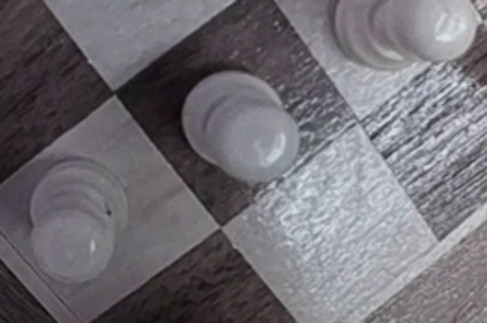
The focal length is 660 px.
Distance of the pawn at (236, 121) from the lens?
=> 101mm.
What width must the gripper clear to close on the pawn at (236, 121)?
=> 20mm.
